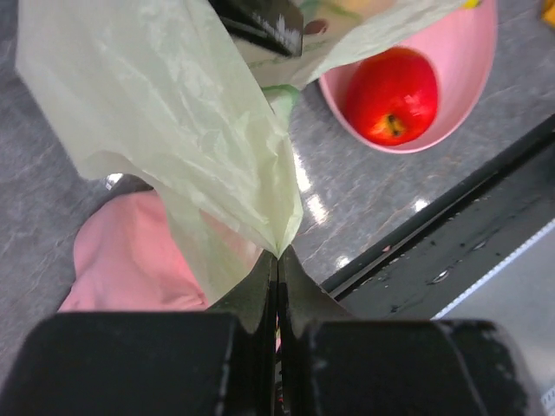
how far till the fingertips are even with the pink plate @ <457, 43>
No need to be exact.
27 centimeters
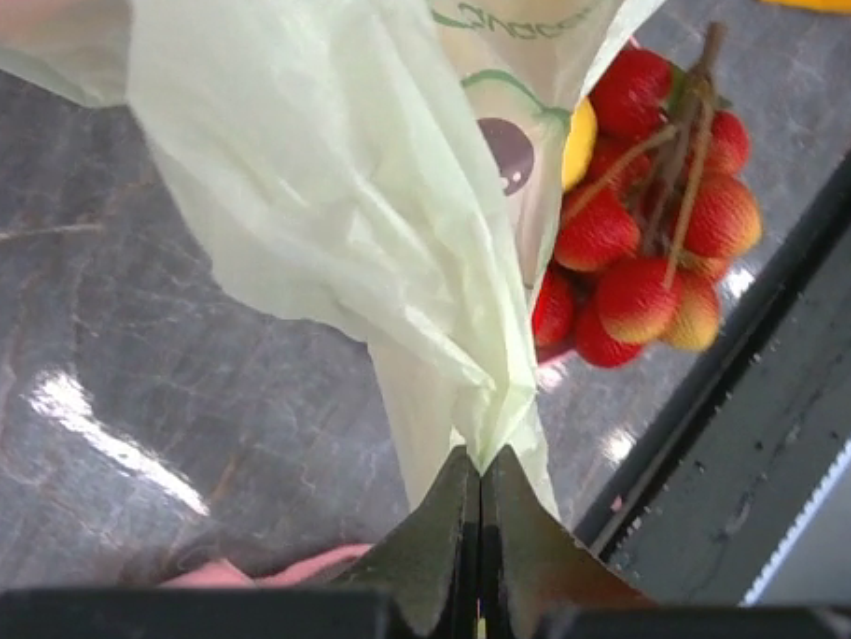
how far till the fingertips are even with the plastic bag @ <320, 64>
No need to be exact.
5 centimeters
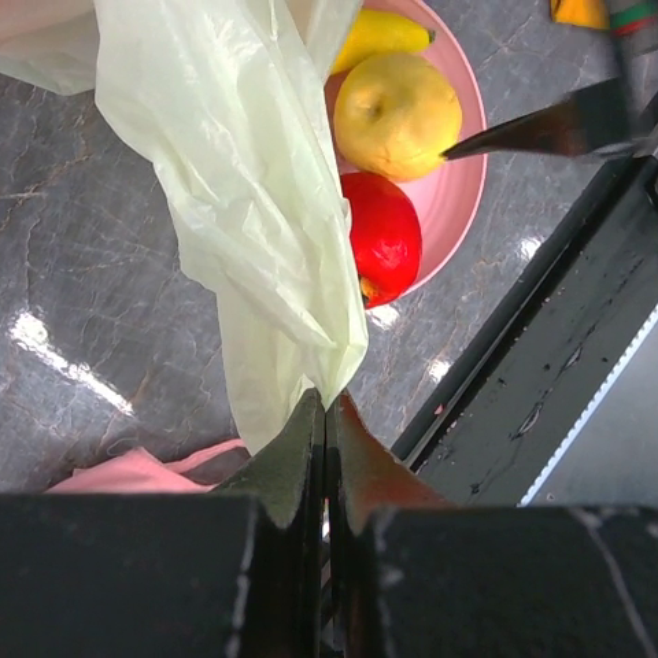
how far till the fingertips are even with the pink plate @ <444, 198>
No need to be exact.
23 centimeters
